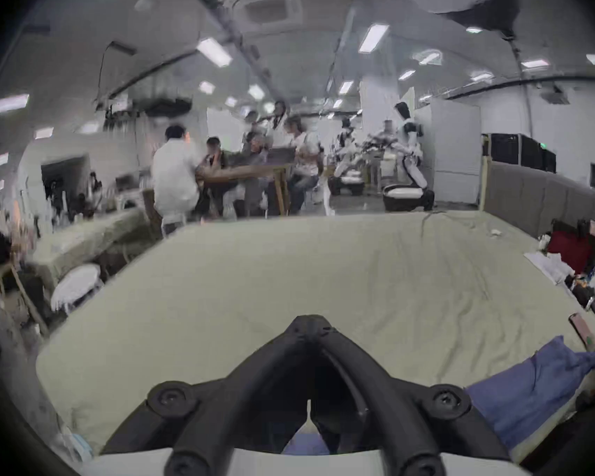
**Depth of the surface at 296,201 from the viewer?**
214.2cm

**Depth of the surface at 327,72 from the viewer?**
593.8cm

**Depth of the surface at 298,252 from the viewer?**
69.8cm

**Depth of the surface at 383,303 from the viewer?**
41.9cm

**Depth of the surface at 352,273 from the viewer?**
54.6cm

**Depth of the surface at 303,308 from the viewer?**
43.9cm

